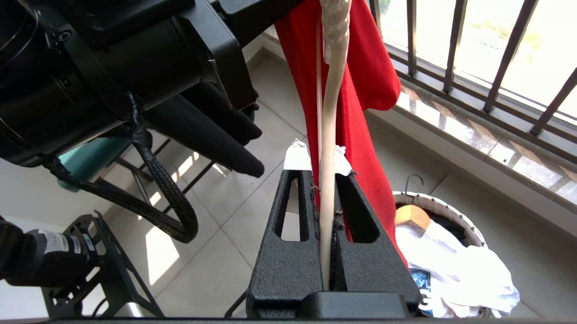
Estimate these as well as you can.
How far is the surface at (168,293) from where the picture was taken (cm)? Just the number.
143.2
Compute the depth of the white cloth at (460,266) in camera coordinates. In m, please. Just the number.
0.704
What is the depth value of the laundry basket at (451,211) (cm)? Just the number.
78.8
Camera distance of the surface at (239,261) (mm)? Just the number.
1349
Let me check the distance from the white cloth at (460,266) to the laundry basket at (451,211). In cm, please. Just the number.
14.7
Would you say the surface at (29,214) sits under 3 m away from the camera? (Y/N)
Y
